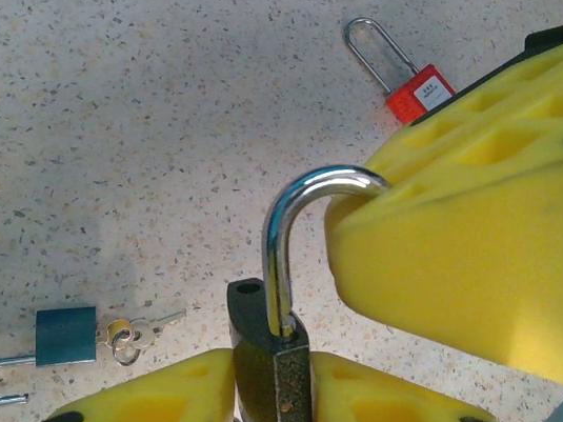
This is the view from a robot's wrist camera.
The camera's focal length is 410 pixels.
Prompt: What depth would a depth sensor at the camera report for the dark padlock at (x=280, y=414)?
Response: around 3.0 inches

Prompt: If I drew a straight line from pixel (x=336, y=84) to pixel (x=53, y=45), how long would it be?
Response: around 6.8 inches

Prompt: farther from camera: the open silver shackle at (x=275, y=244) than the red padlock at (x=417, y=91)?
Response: no

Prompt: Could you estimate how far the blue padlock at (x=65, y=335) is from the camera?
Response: around 6.8 inches

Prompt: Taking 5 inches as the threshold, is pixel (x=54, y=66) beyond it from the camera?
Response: yes

